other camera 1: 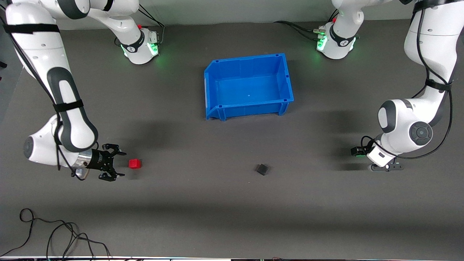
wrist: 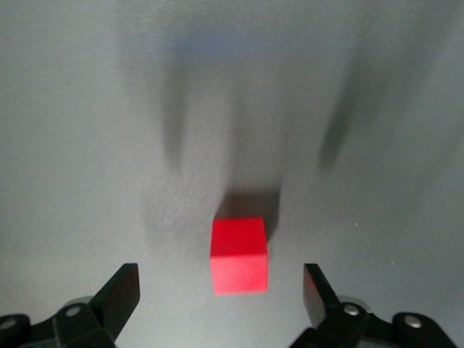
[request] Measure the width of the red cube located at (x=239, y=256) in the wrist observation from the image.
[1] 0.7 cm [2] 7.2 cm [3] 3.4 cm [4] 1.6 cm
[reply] [3] 3.4 cm
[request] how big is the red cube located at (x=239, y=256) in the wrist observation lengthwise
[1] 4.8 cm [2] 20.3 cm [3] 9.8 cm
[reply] [1] 4.8 cm
